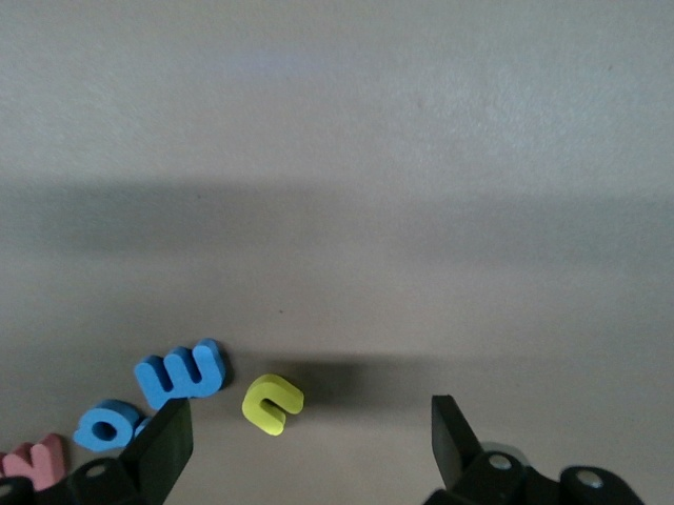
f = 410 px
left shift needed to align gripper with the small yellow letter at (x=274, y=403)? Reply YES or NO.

YES.

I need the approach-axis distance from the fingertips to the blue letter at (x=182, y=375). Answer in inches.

0.7 inches.

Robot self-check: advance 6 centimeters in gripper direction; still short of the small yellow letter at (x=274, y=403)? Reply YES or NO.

NO.

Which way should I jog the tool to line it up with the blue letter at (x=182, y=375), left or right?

Left.

